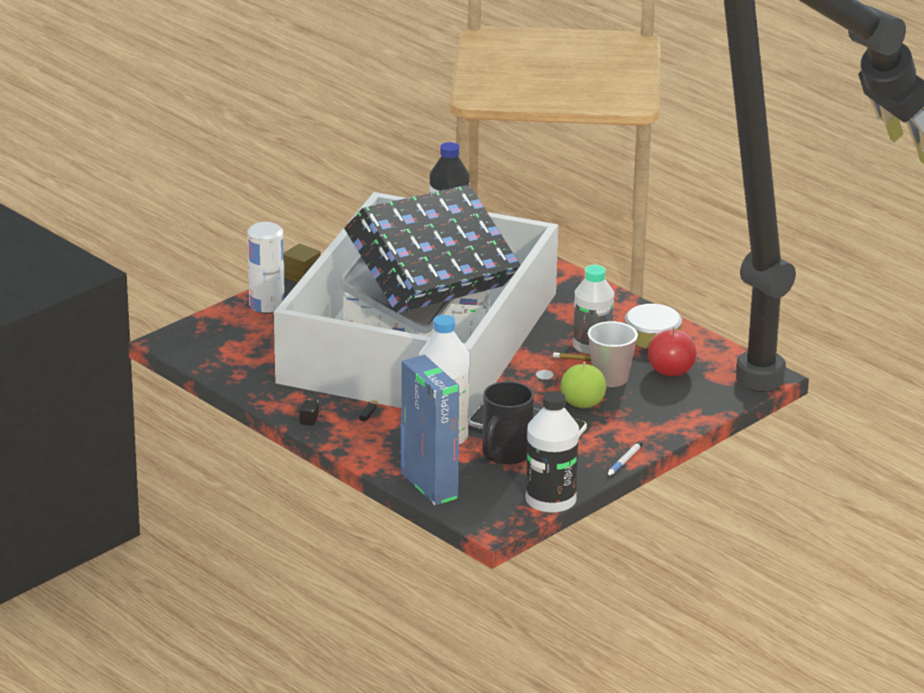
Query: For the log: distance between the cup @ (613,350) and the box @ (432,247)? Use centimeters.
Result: 30 cm.
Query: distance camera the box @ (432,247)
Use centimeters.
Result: 435 cm.
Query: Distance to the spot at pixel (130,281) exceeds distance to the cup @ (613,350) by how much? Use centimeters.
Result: 219 cm.
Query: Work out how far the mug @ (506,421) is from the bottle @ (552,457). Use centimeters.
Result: 14 cm.
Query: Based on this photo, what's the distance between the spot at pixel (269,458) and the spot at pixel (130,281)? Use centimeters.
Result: 79 cm.
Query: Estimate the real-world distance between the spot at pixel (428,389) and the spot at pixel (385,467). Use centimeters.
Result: 20 cm.
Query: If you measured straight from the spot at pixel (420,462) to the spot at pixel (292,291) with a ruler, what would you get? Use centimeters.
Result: 40 cm.
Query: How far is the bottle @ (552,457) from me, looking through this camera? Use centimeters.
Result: 402 cm.
